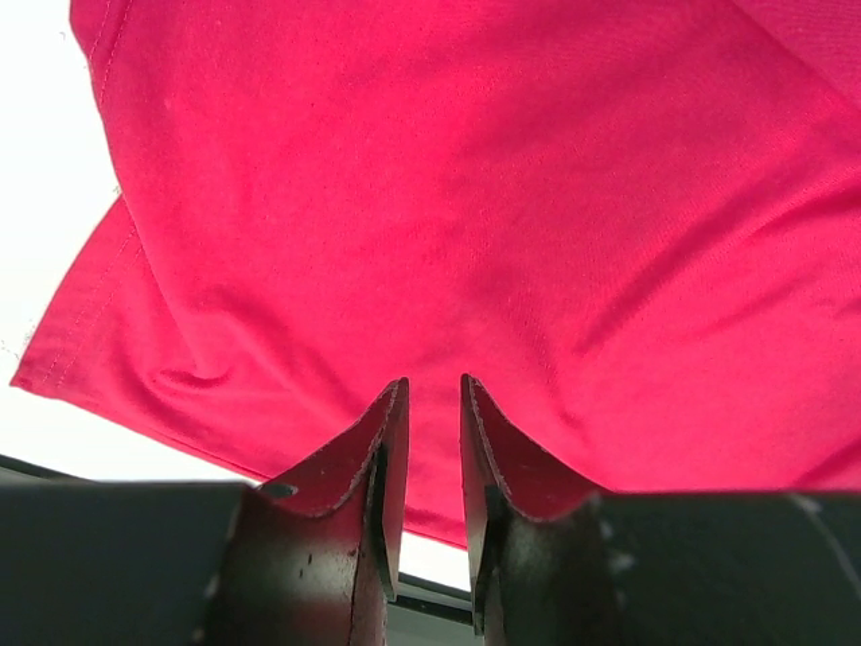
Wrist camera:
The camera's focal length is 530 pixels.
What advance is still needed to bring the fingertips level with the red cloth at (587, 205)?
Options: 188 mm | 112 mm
112 mm
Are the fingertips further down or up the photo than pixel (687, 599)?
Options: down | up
up
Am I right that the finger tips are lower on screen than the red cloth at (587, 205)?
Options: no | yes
yes
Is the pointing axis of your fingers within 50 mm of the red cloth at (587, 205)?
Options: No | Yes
No
